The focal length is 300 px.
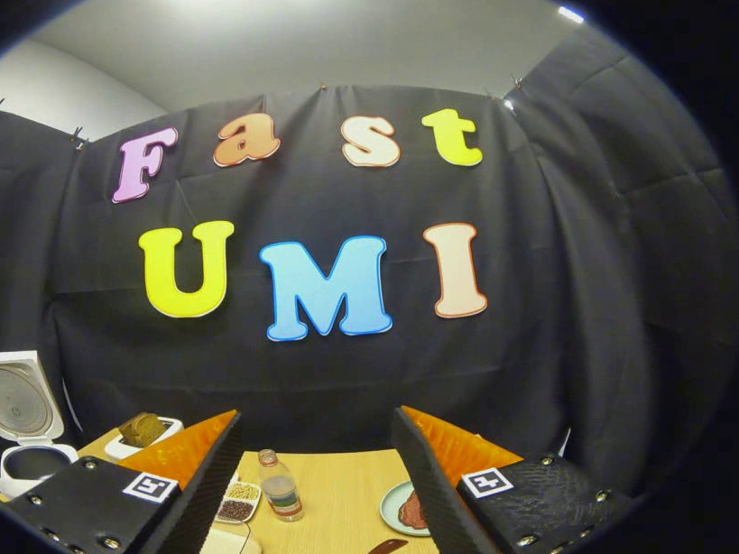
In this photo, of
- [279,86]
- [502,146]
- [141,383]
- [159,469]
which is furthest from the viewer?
[279,86]

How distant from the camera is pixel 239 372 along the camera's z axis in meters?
0.72

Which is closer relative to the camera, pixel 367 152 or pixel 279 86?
pixel 367 152

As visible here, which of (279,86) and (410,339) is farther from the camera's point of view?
(279,86)

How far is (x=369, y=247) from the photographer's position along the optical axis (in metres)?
0.81

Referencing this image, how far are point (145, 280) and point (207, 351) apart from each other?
0.32m

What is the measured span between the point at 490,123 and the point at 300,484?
4.860 ft

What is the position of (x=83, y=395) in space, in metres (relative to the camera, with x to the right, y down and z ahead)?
(-0.932, 0.450, 0.523)

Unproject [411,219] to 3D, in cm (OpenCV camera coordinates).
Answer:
(12.6, -19.1, 84.0)

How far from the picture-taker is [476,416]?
0.75 m

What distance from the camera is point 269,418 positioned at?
2.327 ft

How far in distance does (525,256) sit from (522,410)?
21.70 inches

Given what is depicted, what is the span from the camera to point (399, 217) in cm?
83.8

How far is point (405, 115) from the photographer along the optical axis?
3.040 ft

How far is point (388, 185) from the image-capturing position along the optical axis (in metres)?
0.85

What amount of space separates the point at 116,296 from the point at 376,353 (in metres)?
0.84

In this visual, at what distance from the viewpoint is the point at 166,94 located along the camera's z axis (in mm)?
1410
